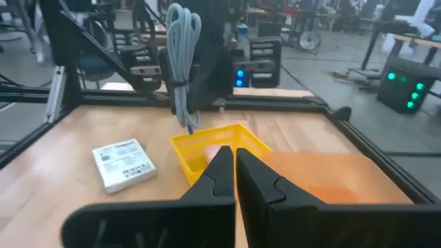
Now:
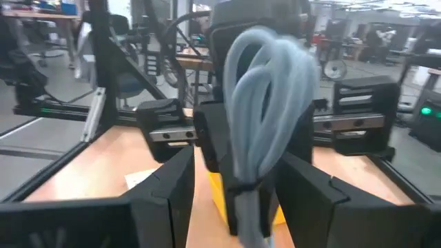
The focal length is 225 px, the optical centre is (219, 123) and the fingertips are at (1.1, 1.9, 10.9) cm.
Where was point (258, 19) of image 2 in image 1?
out of view
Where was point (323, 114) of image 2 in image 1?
[241, 59]
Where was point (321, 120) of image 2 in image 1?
[239, 63]
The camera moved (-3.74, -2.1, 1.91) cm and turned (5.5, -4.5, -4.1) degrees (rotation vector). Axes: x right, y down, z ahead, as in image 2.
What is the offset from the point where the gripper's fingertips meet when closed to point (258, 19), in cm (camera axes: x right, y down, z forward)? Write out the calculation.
Same point in image 1: out of view, so can't triangulate
Estimated depth ≈ 14.3 cm
Right of the camera = (x - centre x) × depth / focal length = (258 - 219) × 14.3 / 225 = 2.5 cm
Down from the camera = (y - centre y) × depth / focal length = (19 - 123) × 14.3 / 225 = -6.6 cm
Offset = (right, down, depth) - fingertips = (2.5, -6.6, 14.3) - (1.1, 1.9, 10.9) = (1.4, -8.5, 3.4) cm
Would the fingertips close on that exact spot? no
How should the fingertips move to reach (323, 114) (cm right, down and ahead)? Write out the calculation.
Same point in image 1: (241, 59)
Lens distortion: small
With the camera's turn undone = (241, 59) rotated by (-5.5, 4.5, 4.1) degrees = (262, 84)
Parallax in x = 262 - 323 = -61 px
Pixels from centre = 262 - 219 = 43 px
Depth = (focal length × move right - pixels from centre × move ahead) / parallax = (225 × (-3.74) - 43 × 1.91) / (-61) = (-841.5 - 82.13) / (-61) = -923.63 / (-61) = 15.1 cm
Right of the camera = (x - centre x) × depth / focal length = (323 - 219) × 15.1 / 225 = 7.0 cm
Down from the camera = (y - centre y) × depth / focal length = (114 - 123) × 15.1 / 225 = -0.6 cm
Offset = (right, down, depth) - fingertips = (7.0, -0.6, 15.1) - (1.1, 1.9, 10.9) = (5.9, -2.5, 4.2) cm
Would the fingertips close on that exact spot? no
